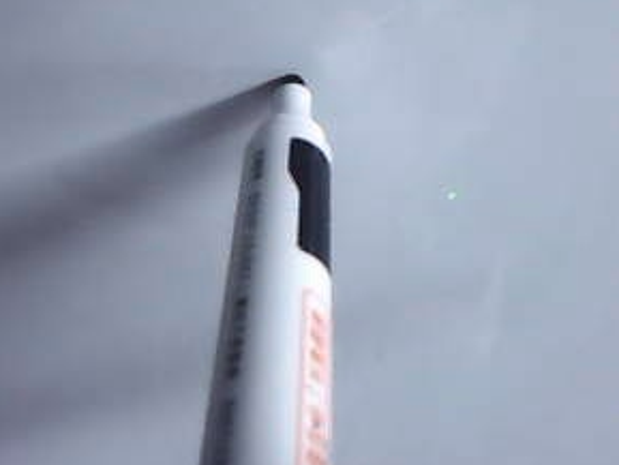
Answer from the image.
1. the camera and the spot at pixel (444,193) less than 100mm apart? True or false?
False
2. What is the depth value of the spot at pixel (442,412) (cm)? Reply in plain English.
Looking through the camera, the spot at pixel (442,412) is about 21.8cm away.
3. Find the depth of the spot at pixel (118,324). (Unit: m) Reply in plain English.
The estimated depth of the spot at pixel (118,324) from the camera is 0.225m.
